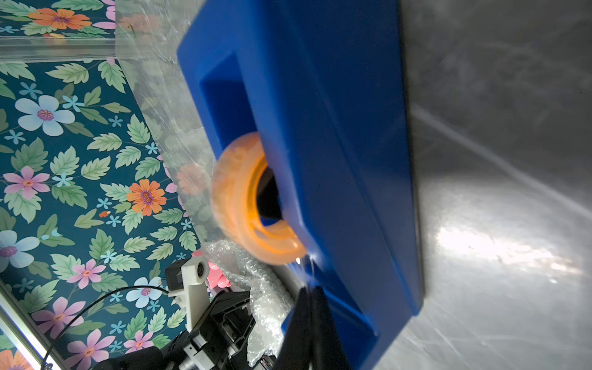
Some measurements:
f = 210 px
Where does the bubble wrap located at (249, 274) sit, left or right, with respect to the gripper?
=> left
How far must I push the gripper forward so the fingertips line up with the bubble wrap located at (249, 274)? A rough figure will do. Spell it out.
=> fifteen centimetres
